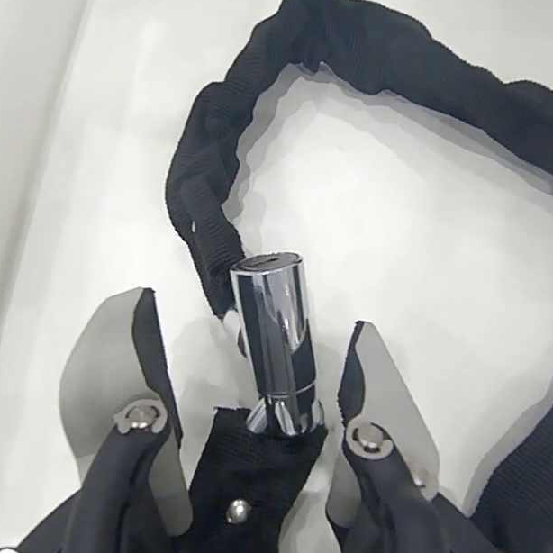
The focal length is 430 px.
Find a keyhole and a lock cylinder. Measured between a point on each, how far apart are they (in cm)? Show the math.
Keyhole: pixel (269, 261), depth ~ 11.1 cm
Lock cylinder: pixel (279, 338), depth ~ 10.8 cm
Gap in the image plane ~ 2.0 cm
Depth gap = 11.1 - 10.8 = 0.3 cm
Distance = sqrt(gap in the image plane**2 + depth gap**2) = sqrt(2.0**2 + 0.3**2) = 2.0 cm
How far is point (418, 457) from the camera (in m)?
0.087
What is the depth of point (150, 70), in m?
0.183
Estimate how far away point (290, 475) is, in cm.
12.0
